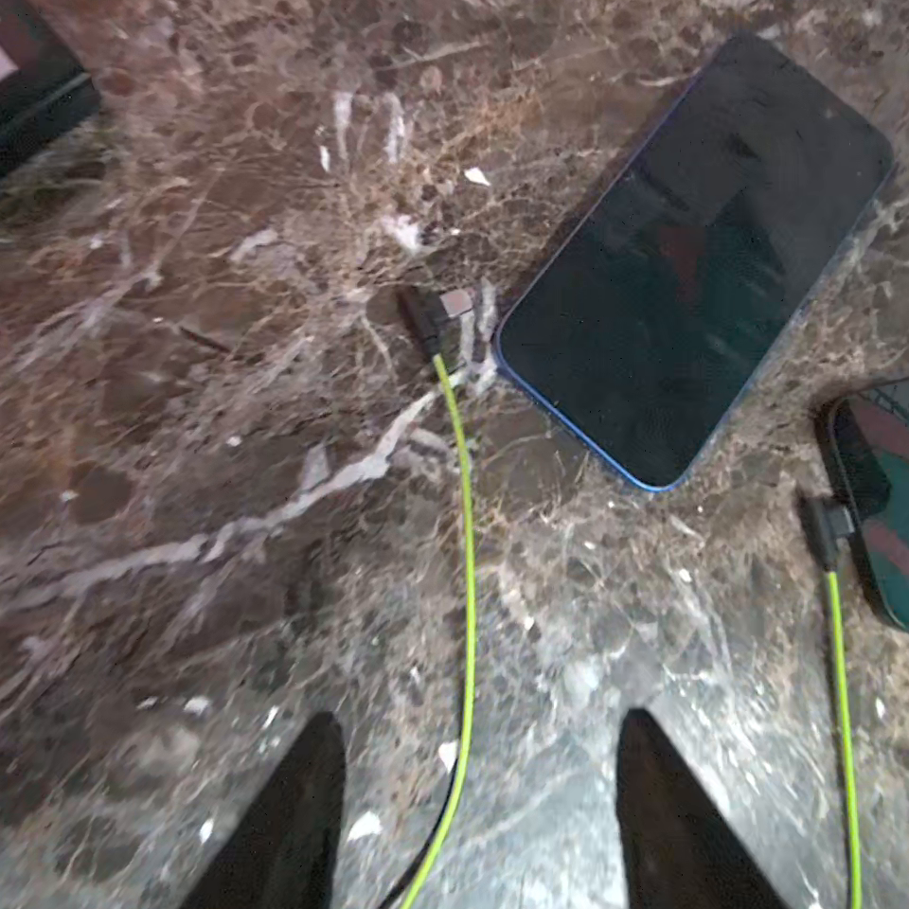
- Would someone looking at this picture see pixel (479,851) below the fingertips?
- yes
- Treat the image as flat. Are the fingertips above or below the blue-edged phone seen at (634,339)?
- below
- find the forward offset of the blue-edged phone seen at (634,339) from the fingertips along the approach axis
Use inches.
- 4.8 inches
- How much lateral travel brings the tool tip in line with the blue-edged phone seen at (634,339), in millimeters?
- 49 millimeters right
